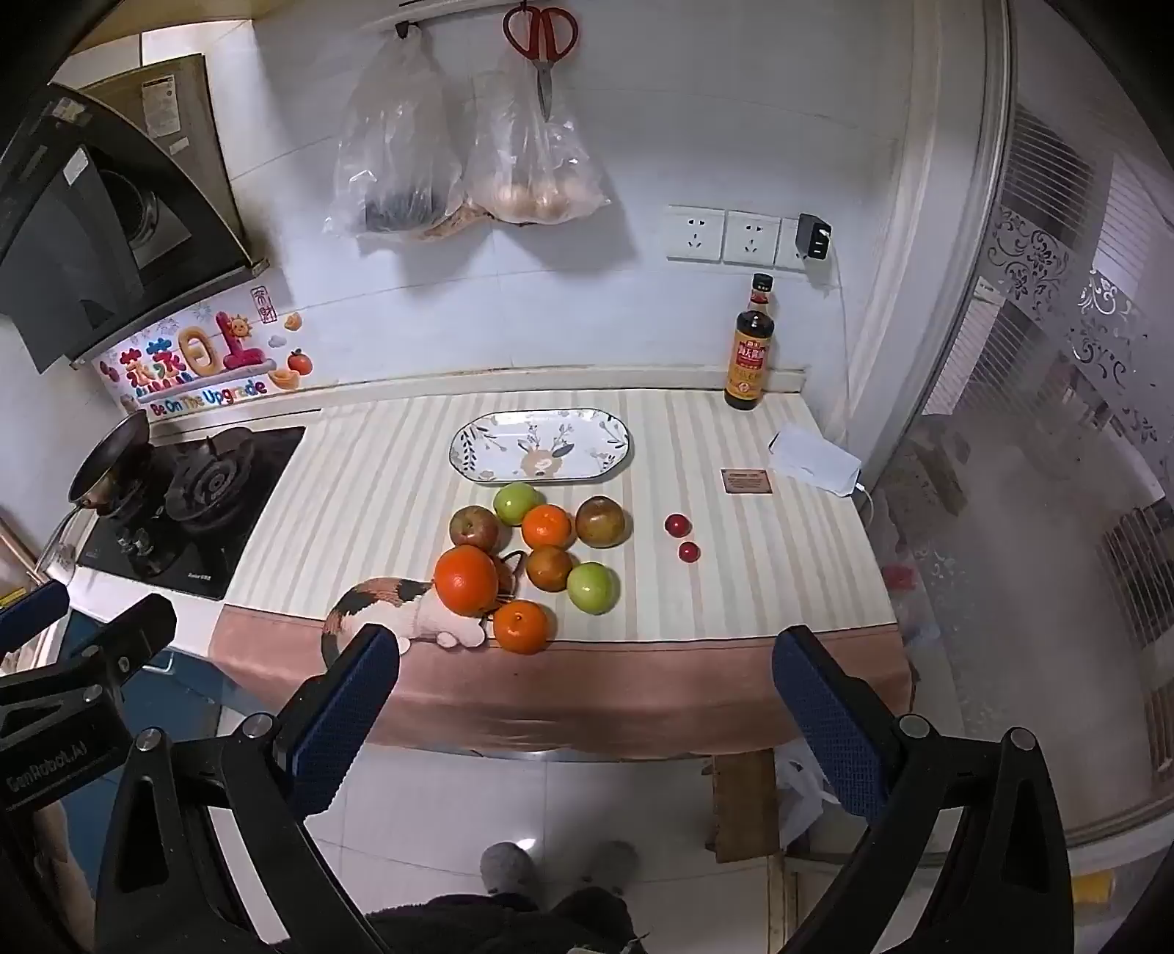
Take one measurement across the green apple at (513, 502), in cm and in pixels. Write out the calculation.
Physical size ≈ 5.9 cm
Edge pixels: (499, 518), (530, 486)
Size in pixels = √((530 - 499)² + (518 - 486)²) = 45 px
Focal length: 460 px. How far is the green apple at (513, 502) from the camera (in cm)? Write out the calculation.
Depth = focal length · physical size / size in pixels = 460 · 5.9 / 45 = 60.3 cm
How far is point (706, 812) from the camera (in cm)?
101.6
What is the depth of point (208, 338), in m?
0.675
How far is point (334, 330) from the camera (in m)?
0.710
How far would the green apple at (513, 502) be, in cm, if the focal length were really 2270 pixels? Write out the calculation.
Depth = focal length · physical size / size in pixels = 2270 · 5.9 / 45 = 297.6 cm
